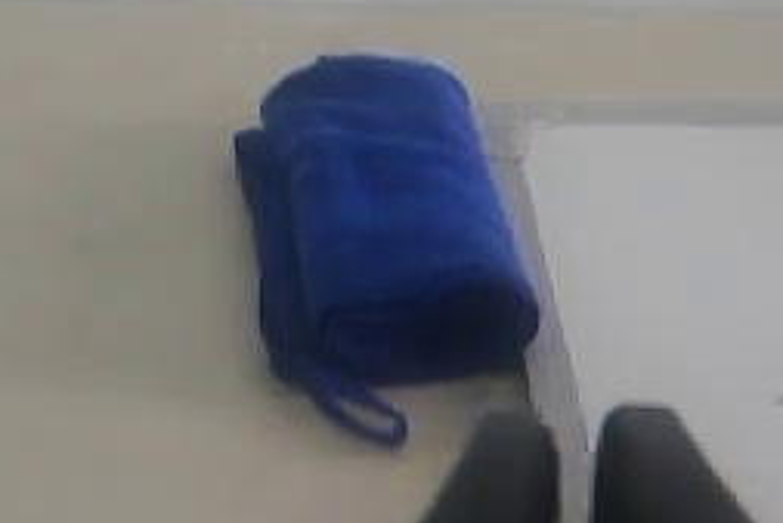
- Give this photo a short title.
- Rolled Blue Cloth Near Gripper
- Estimate the blue cloth at (385, 249)'s real width, not how big it looks in the image. I need it in inches. Format: JSON
- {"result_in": 3.2}
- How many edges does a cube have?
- A cube has 12 edges.
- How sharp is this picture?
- It's rather soft and blurry, with little fine detail.
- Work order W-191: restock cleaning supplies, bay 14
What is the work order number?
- W-191
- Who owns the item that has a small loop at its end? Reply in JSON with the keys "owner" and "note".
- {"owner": null, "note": "The photo can't show who owns it."}
